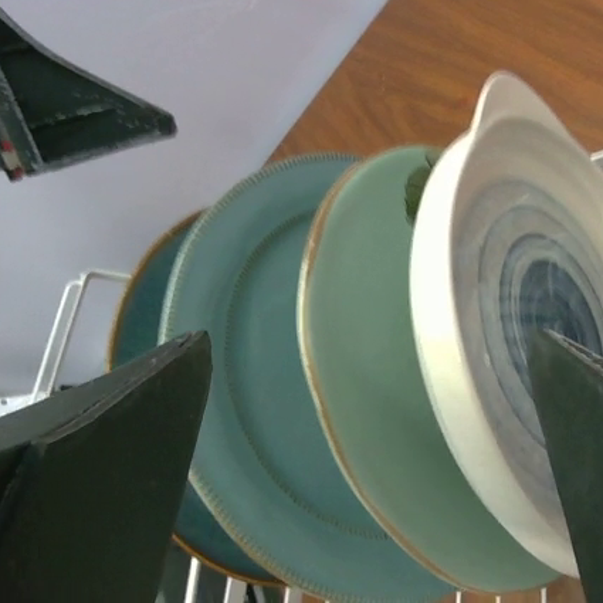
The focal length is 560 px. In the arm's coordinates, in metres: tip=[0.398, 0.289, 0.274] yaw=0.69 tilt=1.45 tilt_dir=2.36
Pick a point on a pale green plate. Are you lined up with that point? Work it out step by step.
Pale green plate: pixel (356, 341)
Where the gripper would land if lowered straight down: (429, 367)
Offset right in the image ≈ -0.035 m
Offset up in the image ≈ 0.021 m
Image right, in the arm's axes = (cos(yaw), sin(yaw)) = (cos(0.69), sin(0.69)) = (0.771, 0.637)
Image up, in the arm's axes = (-sin(yaw), cos(yaw)) = (-0.637, 0.771)
Move = offset right · image right + offset up · image up = -0.035 · (0.771, 0.637) + 0.021 · (-0.637, 0.771) = (-0.040, -0.006) m
New position = tip + move = (0.398, 0.289) + (-0.040, -0.006) = (0.358, 0.283) m
Distance to move = √((-0.040)² + (-0.006)²) = 0.040 m
Lined up (within 0.02 m)? 0.040 ≥ 0.02, so no
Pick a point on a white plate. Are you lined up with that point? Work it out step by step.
White plate: pixel (521, 213)
Where the gripper would land if lowered straight down: (429, 367)
Offset right in the image ≈ 0.018 m
Offset up in the image ≈ 0.076 m
Image right, in the arm's axes = (cos(yaw), sin(yaw)) = (cos(0.69), sin(0.69)) = (0.771, 0.637)
Image up, in the arm's axes = (-sin(yaw), cos(yaw)) = (-0.637, 0.771)
Move = offset right · image right + offset up · image up = 0.018 · (0.771, 0.637) + 0.076 · (-0.637, 0.771) = (-0.035, 0.070) m
New position = tip + move = (0.398, 0.289) + (-0.035, 0.070) = (0.363, 0.359) m
Distance to move = √((-0.035)² + 0.070²) = 0.078 m
Lined up (within 0.02 m)? 0.078 ≥ 0.02, so no
